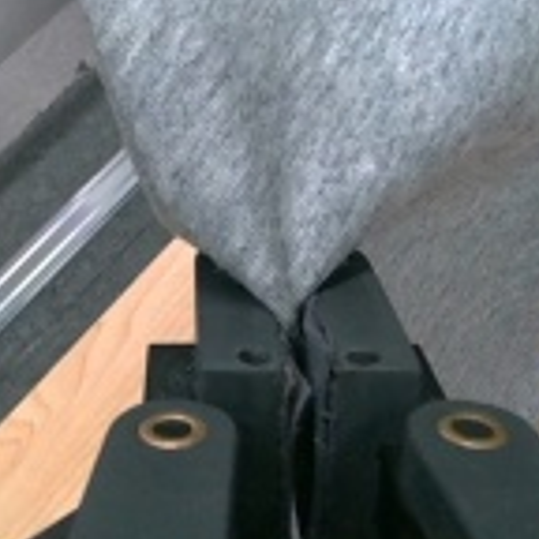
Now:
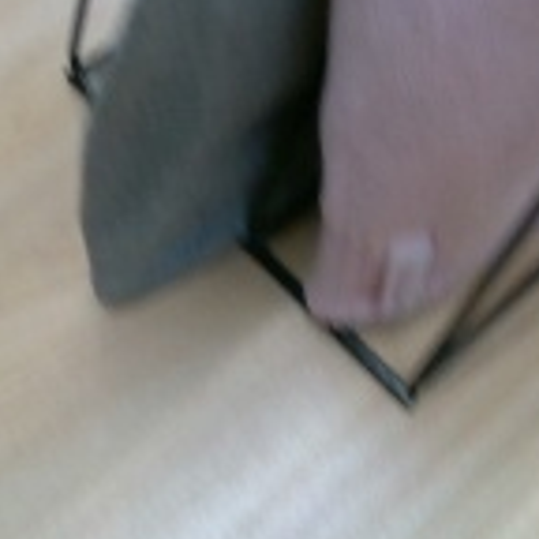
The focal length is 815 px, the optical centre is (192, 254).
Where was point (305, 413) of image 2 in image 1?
out of view
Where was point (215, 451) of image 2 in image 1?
out of view
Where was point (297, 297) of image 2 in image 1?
out of view
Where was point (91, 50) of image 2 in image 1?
out of view
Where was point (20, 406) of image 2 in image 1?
out of view
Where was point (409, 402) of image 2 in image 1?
out of view
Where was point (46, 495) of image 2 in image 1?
out of view
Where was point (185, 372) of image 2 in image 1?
out of view
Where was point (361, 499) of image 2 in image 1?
out of view
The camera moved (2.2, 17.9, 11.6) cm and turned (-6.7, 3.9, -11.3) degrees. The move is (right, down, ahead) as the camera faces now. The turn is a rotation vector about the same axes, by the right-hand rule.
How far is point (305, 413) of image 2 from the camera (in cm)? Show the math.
Match in image 1: out of view, so can't triangulate
Estimated depth ≈ 21.8 cm
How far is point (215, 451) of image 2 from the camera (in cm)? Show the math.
Match in image 1: out of view, so can't triangulate
Estimated depth ≈ 21.5 cm
